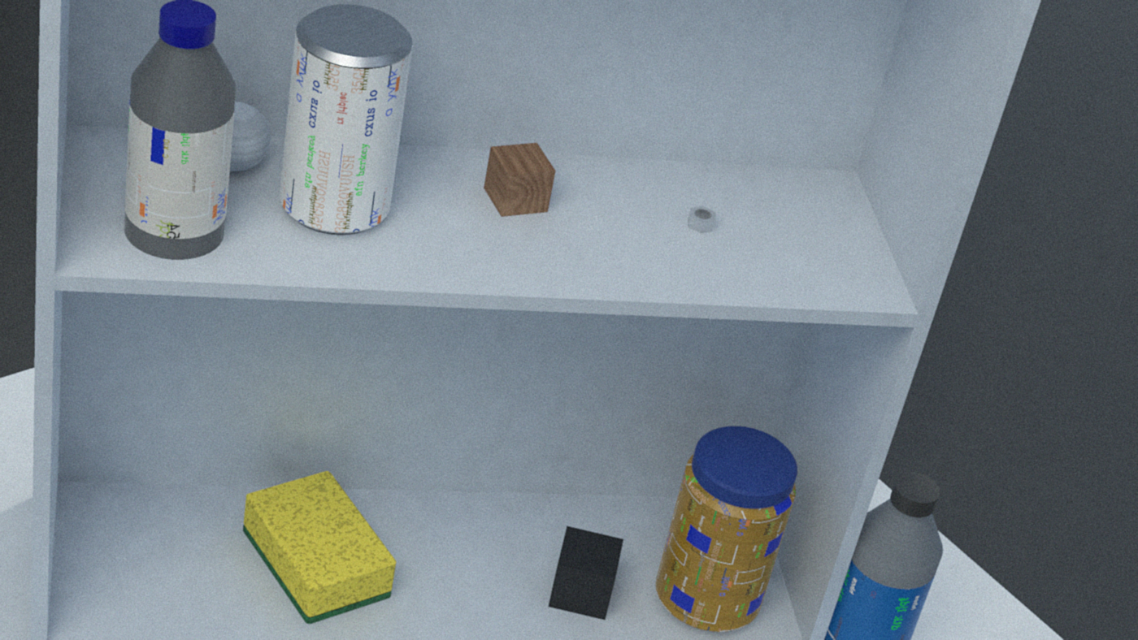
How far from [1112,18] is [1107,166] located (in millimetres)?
576

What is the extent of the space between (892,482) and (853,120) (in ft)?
5.32

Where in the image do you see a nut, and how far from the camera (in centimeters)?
(701, 219), 130.9 centimeters

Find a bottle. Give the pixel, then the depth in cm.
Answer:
(891, 565), 139.1 cm

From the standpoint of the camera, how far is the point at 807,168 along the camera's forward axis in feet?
4.57

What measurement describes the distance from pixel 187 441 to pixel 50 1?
464mm

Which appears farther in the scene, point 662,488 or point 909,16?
point 662,488

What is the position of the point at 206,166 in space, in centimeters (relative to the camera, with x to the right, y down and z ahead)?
(-20.0, -8.5, 117.2)

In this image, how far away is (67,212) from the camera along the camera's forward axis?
4.013 feet

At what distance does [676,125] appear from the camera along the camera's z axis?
135.7cm

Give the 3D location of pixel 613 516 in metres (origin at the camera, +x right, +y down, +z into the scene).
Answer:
(0.032, 0.143, 1.535)

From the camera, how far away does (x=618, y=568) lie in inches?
58.81

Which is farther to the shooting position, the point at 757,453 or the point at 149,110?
the point at 757,453

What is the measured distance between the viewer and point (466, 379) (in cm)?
146.5

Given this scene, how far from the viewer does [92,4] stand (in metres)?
1.25

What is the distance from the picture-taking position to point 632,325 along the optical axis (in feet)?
4.77

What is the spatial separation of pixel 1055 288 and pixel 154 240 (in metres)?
2.41

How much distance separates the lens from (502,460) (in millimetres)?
1517

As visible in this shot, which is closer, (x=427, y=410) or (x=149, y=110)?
(x=149, y=110)
